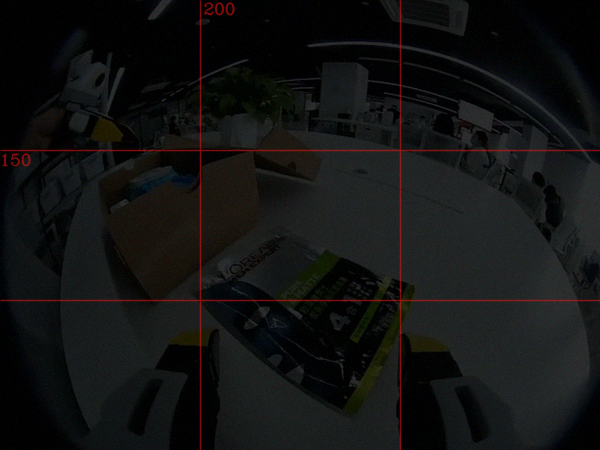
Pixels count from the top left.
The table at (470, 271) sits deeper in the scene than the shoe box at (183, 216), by 4.8 centimeters.
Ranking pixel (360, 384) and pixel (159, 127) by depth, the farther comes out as pixel (159, 127).
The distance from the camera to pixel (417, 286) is 16.5 centimeters.
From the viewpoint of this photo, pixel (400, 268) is 18.3 centimeters away.
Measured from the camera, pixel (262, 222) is 23.7 centimeters away.
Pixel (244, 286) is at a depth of 15.6 centimeters.
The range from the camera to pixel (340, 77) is 386.2 centimeters.
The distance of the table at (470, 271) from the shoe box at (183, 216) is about 30.1 centimeters.
